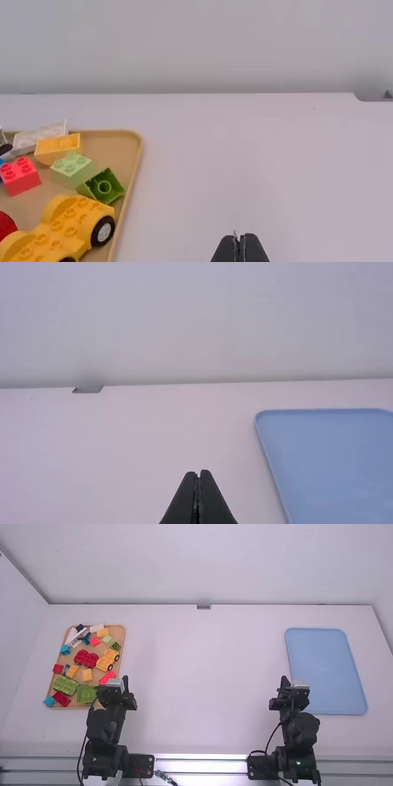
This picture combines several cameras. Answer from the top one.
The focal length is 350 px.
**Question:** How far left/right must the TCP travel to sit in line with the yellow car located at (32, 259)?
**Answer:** Left 16.2 centimeters

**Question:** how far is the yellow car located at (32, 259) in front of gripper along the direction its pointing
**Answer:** About 13.1 centimeters

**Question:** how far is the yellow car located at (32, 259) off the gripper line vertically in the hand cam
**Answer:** Down 14.3 centimeters

